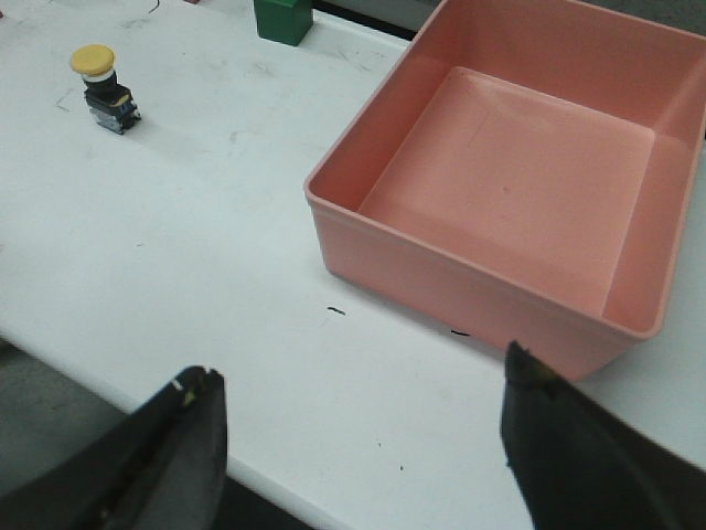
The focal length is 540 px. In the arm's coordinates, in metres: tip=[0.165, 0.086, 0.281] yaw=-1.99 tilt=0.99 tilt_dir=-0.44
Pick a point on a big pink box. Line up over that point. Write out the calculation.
Big pink box: at (485, 188)
Going straight down, the gripper lands: below the image
Gap right in the image ≈ 0.124 m
Gap up in the image ≈ 0.298 m
Image right, in the arm's axes = (cos(yaw), sin(yaw)) = (cos(-1.99), sin(-1.99)) = (-0.407, -0.913)
Image up, in the arm's axes = (-sin(yaw), cos(yaw)) = (0.913, -0.407)
Move = gap right × image right + gap up × image up = 0.124 × (-0.407, -0.913) + 0.298 × (0.913, -0.407) = (0.222, -0.234) m
New position = tip + move = (0.165, 0.086) + (0.222, -0.234) = (0.387, -0.148) m
Length of the move = √(0.222² + (-0.234)²) = 0.323 m
Lined up before the move (within 0.02 m)? 0.323 ≥ 0.02, so no
